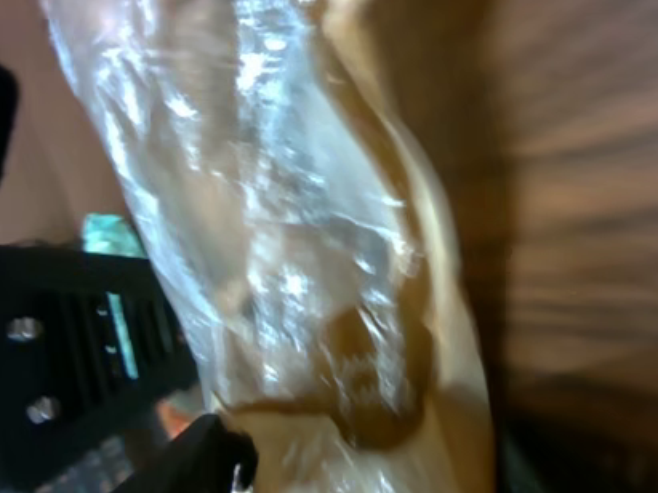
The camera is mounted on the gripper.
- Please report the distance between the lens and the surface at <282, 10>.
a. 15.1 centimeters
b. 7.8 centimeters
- b
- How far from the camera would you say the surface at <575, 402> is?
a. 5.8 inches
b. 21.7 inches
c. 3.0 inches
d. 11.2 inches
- c
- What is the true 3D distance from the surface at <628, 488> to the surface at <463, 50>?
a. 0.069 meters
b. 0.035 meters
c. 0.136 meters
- a
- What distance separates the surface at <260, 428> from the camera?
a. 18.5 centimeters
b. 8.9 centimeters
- b
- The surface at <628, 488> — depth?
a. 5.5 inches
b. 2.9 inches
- b
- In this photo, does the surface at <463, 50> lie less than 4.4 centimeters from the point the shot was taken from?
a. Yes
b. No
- b
